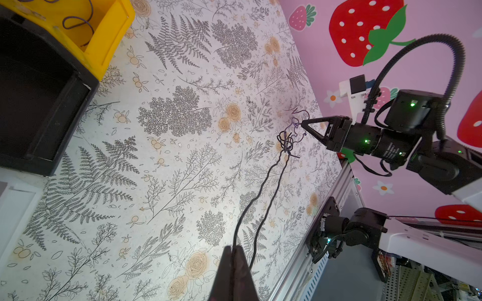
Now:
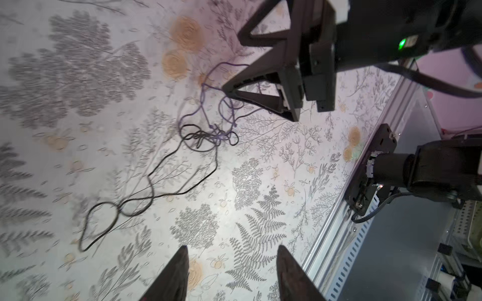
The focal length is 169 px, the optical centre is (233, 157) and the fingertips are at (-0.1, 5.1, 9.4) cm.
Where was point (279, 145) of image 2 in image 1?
[269, 188]
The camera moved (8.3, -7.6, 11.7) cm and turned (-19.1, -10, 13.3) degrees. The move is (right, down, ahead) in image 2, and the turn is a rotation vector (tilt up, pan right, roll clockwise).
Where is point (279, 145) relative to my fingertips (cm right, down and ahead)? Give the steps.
Match in image 1: (269, 188)
Lens distortion: small, but non-square pixels can throw off triangulation
Depth by eye ≈ 27.5 cm
Right of the camera = (x - centre x) * depth / focal length = (279 - 233) * 27.5 / 169 = 7.5 cm
Down from the camera = (y - centre y) * depth / focal length = (145 - 157) * 27.5 / 169 = -2.0 cm
From the fingertips = (right, down, depth) - fingertips = (7.5, -2.0, 27.5) - (-0.1, 5.1, 9.4) = (7.6, -7.1, 18.1) cm
Between the fingers? no
